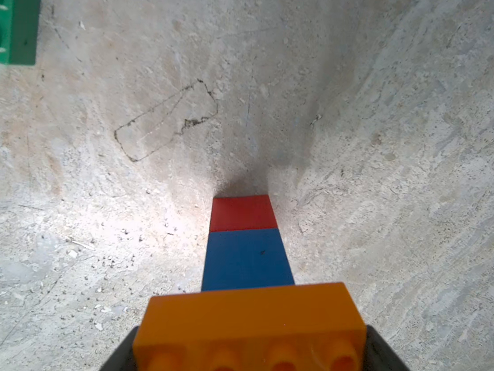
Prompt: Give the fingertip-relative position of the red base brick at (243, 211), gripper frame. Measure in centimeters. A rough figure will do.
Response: left 0 cm, up 0 cm, forward 7 cm

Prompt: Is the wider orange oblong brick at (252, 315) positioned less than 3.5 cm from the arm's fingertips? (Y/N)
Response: Y

